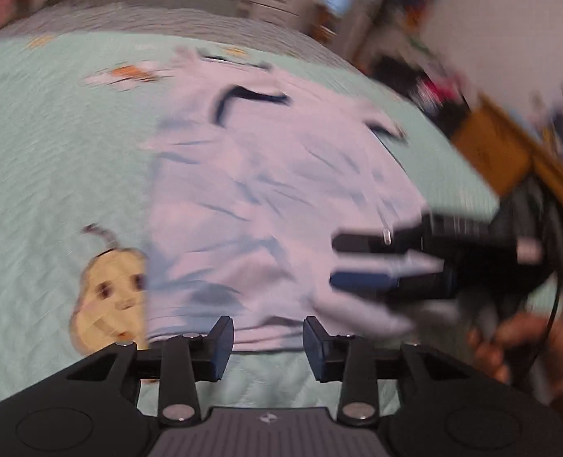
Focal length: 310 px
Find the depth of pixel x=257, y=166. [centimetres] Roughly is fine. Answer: 36
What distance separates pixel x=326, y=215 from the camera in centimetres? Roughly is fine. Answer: 33
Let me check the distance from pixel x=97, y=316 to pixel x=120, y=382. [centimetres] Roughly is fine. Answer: 13
